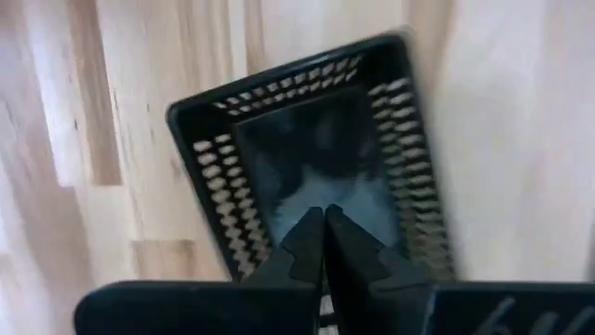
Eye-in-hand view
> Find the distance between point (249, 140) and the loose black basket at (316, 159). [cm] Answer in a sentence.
In the real scene, point (249, 140) and the loose black basket at (316, 159) are separated by 4.3 cm, point to point.
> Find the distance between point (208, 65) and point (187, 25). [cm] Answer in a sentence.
In the real scene, point (208, 65) and point (187, 25) are separated by 2.5 cm, point to point.
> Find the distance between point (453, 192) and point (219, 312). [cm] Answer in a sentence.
In the real scene, point (453, 192) and point (219, 312) are separated by 19.6 cm, point to point.
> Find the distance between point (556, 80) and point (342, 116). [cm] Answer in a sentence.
In the real scene, point (556, 80) and point (342, 116) are separated by 13.1 cm, point to point.
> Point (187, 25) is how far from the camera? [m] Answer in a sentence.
Relative to the camera, point (187, 25) sits at a depth of 0.173 m.
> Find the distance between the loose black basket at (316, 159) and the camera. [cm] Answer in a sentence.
Seen from the camera, the loose black basket at (316, 159) lies at a depth of 18.9 cm.
